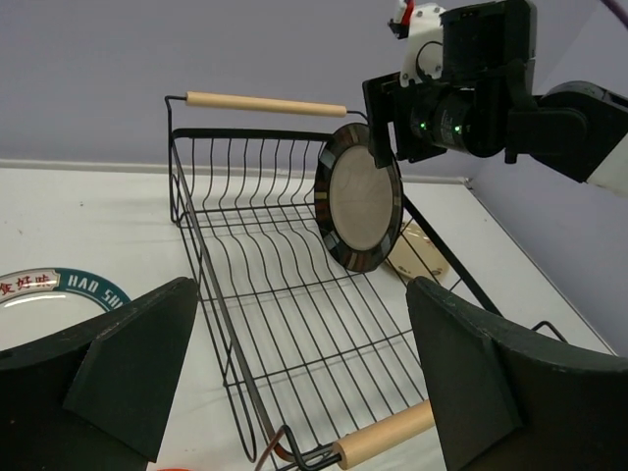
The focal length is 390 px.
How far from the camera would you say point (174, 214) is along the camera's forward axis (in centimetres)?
60.5

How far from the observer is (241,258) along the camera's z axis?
586mm

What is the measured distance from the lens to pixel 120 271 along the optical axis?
0.50 m

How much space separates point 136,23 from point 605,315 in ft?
3.17

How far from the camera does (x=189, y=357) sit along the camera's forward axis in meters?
0.45

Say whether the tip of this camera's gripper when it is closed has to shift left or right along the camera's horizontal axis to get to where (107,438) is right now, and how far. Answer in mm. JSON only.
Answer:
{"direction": "left", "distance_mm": 42}

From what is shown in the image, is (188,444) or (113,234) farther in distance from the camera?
(113,234)

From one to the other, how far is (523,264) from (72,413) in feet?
2.90

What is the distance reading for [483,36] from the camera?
11.72 inches

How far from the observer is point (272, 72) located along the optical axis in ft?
2.08

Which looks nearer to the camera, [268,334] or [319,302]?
[268,334]

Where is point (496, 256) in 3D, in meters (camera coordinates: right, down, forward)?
(0.376, 0.032, 0.801)

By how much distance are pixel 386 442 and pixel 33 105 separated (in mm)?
639

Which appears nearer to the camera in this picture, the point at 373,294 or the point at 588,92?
the point at 588,92

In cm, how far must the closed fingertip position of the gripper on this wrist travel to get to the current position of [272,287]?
42.3

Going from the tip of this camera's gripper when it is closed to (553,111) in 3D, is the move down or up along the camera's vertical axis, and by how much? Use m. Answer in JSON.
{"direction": "up", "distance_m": 0.113}

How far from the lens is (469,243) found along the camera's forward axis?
2.637 ft

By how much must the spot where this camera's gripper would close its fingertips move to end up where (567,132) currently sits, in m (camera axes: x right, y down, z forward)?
(0.192, -0.096, 0.132)

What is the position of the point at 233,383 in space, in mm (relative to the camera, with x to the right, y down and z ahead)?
(-98, 166, 448)

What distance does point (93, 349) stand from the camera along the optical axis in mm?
82

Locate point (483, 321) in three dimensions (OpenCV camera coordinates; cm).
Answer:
(4.2, 2.0, 9.5)

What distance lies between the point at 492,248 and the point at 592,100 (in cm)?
58.4

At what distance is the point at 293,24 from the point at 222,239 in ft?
1.16

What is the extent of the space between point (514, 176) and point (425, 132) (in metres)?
0.66

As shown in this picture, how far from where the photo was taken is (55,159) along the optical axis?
617 mm

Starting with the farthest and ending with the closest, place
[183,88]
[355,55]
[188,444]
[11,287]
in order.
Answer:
1. [355,55]
2. [183,88]
3. [11,287]
4. [188,444]

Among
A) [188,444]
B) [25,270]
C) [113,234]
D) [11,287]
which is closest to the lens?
[188,444]
